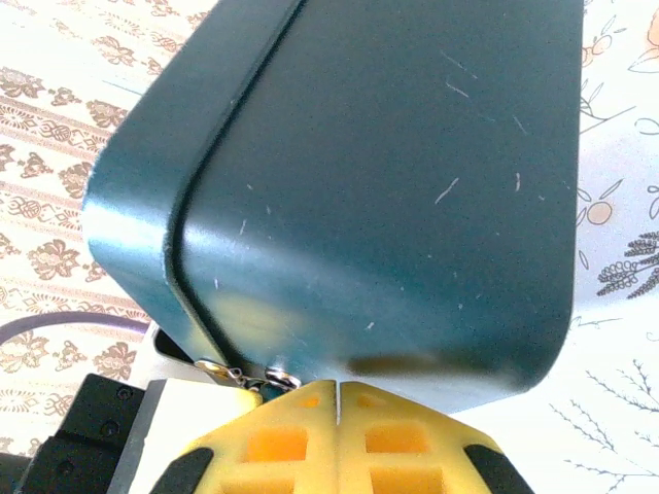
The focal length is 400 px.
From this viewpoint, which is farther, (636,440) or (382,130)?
(636,440)

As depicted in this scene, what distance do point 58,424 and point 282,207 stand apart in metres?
0.727

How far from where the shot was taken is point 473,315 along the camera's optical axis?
63 mm

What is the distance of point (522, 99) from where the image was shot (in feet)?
0.243

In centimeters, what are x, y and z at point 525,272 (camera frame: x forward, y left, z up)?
(6.3, -3.1, -0.4)

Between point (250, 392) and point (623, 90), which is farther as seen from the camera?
point (623, 90)

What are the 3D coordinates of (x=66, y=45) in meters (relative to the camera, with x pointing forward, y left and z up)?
(0.659, 0.441, 0.333)

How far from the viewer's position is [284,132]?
6.5cm

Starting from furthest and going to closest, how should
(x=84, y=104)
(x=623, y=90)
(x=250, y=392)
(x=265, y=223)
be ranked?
(x=84, y=104)
(x=623, y=90)
(x=250, y=392)
(x=265, y=223)

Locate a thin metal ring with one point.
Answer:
[278,379]

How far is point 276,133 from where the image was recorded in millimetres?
65

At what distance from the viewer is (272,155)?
63mm

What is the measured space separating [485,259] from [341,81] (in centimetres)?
3.9

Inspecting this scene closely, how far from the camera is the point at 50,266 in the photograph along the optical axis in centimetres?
63.6

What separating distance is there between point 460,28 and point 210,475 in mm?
91

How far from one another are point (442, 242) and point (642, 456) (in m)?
0.115

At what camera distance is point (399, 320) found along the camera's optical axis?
0.211 ft

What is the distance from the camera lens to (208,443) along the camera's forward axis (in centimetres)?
6.6
